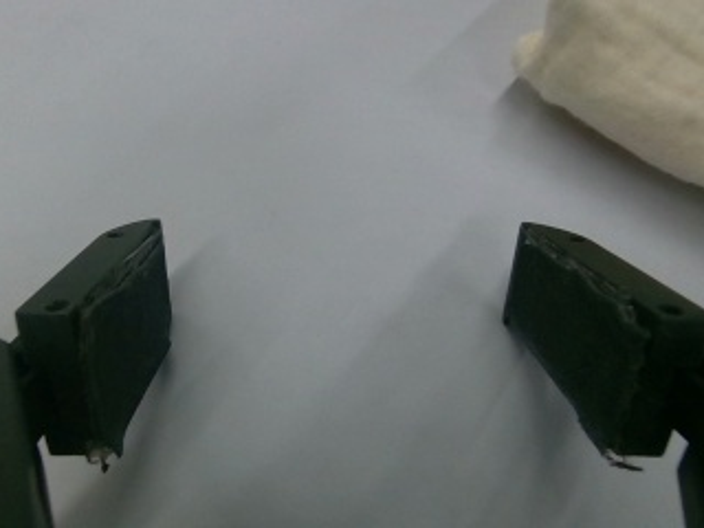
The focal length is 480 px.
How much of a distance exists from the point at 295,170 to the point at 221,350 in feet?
0.163

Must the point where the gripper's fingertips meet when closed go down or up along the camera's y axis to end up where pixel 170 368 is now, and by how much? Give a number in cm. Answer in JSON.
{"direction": "down", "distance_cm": 2.7}

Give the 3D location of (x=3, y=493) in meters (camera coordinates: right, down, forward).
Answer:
(-0.033, 0.022, 0.042)

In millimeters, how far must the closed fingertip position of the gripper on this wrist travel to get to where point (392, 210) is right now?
21

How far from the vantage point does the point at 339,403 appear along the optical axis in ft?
0.321

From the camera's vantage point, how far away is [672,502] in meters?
0.095

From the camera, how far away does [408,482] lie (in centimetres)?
9.3

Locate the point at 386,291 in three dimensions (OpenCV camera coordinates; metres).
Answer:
(0.007, 0.006, 0.110)

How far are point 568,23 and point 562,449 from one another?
103 mm

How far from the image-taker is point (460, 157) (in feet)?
0.421

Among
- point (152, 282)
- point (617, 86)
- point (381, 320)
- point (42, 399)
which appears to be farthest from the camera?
point (617, 86)

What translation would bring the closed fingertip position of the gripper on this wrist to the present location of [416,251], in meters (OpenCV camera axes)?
(0.020, 0.002, 0.007)

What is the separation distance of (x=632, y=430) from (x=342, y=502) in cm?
5.1

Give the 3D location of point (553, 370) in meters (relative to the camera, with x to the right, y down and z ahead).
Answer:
(0.034, 0.018, 0.084)

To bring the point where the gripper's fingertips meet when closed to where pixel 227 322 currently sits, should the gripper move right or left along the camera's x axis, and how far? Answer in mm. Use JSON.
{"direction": "left", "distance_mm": 22}

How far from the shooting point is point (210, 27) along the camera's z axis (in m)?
0.141

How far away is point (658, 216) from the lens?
0.125 metres

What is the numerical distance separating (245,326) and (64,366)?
4.5 cm

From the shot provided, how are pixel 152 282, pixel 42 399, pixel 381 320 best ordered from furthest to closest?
pixel 381 320 > pixel 152 282 > pixel 42 399

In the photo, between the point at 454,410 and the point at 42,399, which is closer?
the point at 42,399

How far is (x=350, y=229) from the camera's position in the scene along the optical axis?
11.6cm

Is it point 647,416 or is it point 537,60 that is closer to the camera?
point 647,416

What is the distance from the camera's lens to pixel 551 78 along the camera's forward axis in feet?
0.428

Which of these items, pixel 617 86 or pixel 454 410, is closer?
pixel 454 410

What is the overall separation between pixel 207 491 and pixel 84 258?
0.161 ft

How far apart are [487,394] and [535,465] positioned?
1.5 centimetres

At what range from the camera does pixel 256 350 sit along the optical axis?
0.331 feet
